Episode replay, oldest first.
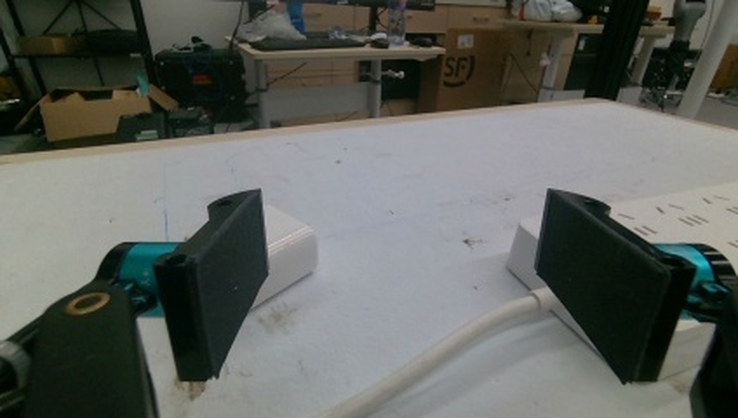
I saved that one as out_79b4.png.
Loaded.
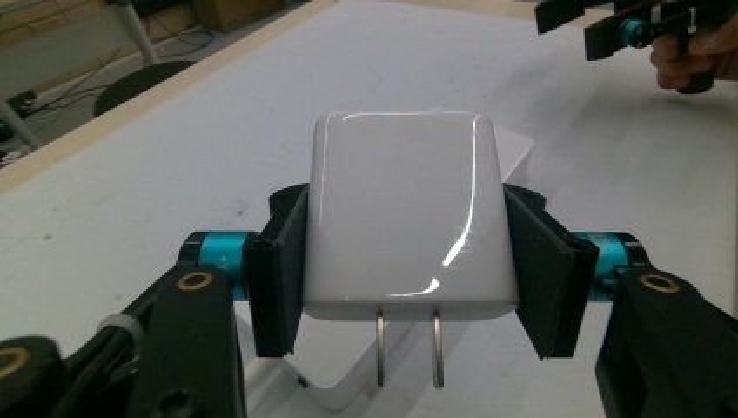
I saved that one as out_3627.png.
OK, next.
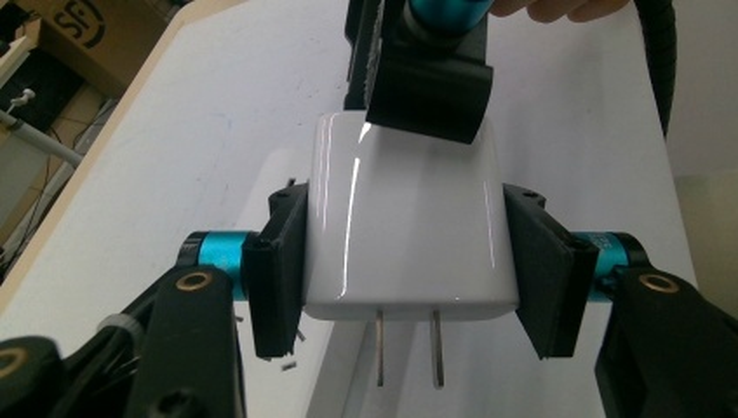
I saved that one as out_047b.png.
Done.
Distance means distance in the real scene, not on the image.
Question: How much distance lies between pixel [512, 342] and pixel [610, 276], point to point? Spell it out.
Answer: Ten centimetres

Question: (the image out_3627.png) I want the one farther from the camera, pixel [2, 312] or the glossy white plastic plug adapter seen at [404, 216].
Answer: Pixel [2, 312]

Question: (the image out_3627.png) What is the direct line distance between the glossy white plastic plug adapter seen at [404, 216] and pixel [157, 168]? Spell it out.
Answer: Thirty-two centimetres

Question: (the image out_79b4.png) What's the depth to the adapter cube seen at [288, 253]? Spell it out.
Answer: Nineteen centimetres

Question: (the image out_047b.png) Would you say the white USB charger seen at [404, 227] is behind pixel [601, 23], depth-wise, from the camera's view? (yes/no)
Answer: No

